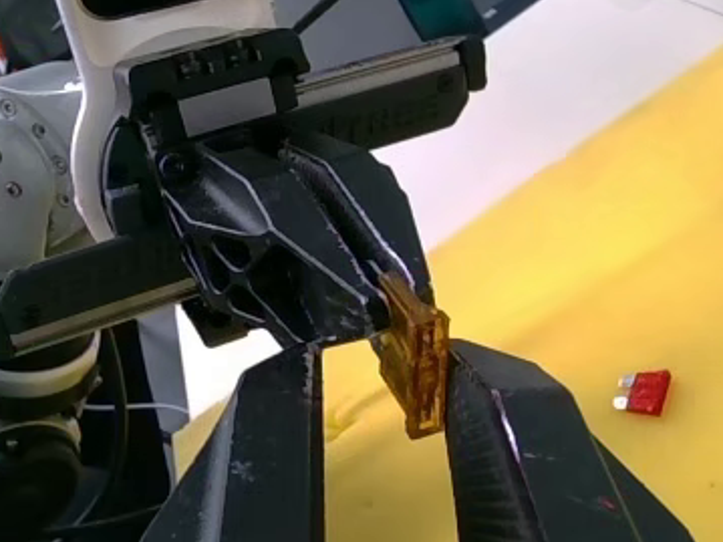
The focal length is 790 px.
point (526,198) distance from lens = 43.4 cm
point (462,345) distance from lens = 9.3 cm
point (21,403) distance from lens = 30.1 cm
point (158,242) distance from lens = 16.1 cm
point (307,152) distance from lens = 13.4 cm
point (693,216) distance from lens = 35.9 cm
